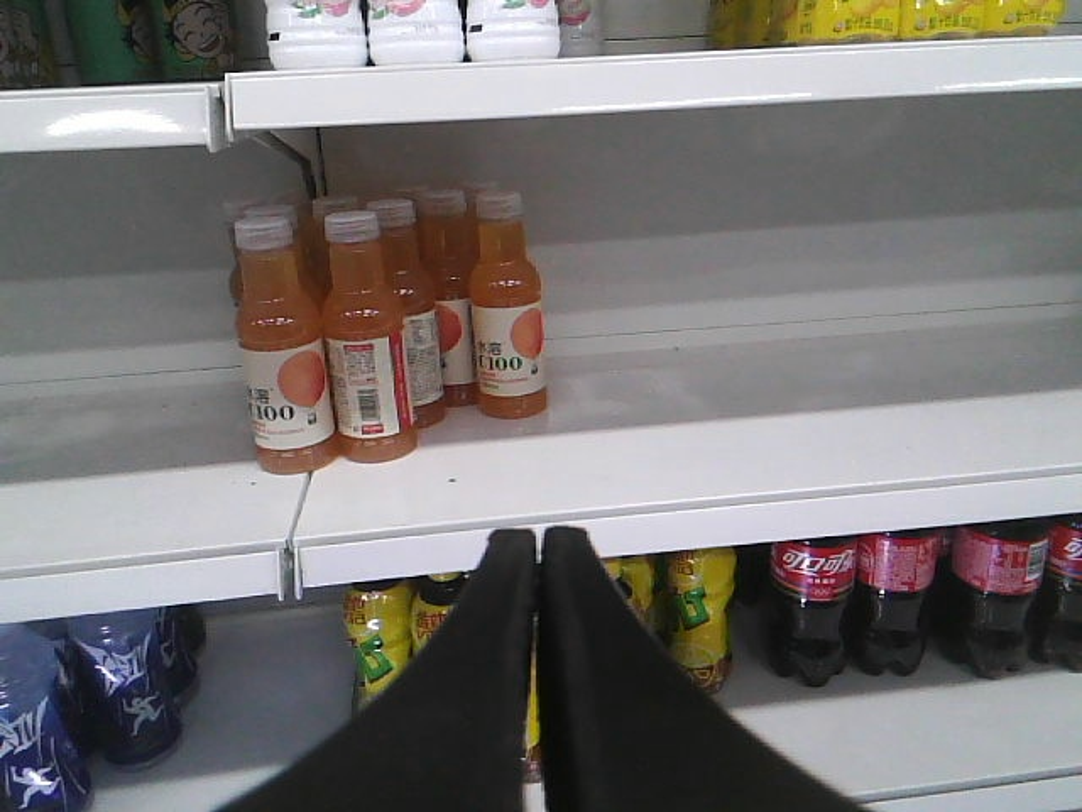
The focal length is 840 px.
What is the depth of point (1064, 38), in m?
0.508
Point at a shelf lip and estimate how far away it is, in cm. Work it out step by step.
Pixel: (273, 100)
Opposite edges: (652, 55), (655, 109)
Apparent span = sqrt((655 - 652)^2 + (109 - 55)^2) = 54 px
Physical span ≈ 3.0 cm
Distance = focal length * physical span / apparent span = 840 * 3.0 / 54 = 46.7 cm
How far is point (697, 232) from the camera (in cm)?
89.2
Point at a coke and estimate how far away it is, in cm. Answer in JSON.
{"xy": [814, 570], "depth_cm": 79.3}
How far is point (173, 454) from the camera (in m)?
0.715
